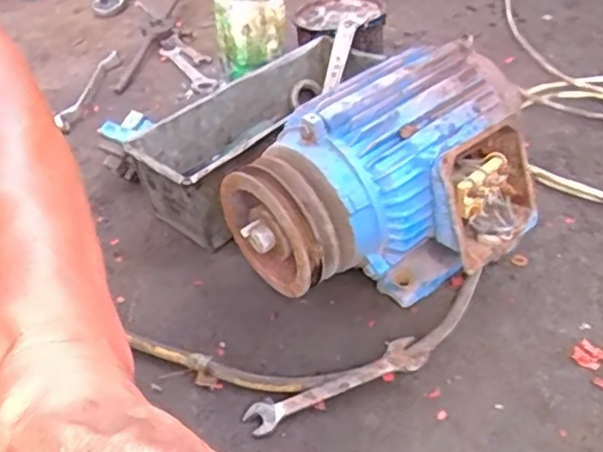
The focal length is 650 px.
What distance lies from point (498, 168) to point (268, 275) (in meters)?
0.221

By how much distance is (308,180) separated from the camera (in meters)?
0.523

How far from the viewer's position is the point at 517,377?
0.534 meters

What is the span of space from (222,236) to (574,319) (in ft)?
1.146

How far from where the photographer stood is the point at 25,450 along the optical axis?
177 mm

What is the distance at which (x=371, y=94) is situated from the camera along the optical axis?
546 mm

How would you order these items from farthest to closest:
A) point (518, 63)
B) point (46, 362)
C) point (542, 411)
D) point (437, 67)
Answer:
point (518, 63), point (437, 67), point (542, 411), point (46, 362)

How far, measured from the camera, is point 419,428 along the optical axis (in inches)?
19.87

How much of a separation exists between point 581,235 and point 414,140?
0.812 ft

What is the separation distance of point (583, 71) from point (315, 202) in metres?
0.566

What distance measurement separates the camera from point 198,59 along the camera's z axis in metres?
1.024

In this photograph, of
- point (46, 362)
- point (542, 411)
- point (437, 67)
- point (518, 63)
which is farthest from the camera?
point (518, 63)

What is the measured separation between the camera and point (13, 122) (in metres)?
0.303

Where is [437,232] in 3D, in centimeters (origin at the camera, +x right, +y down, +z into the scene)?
(11.6, 0.5, 55.0)

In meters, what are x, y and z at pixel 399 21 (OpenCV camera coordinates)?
(0.159, -0.332, 1.049)

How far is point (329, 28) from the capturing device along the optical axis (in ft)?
2.800

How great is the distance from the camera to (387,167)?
0.518 m

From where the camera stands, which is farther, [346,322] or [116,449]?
[346,322]

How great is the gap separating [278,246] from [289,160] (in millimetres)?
73

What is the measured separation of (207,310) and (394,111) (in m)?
0.262

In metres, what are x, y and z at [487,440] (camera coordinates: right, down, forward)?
(0.144, 0.166, 0.497)

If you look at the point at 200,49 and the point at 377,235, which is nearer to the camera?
the point at 377,235
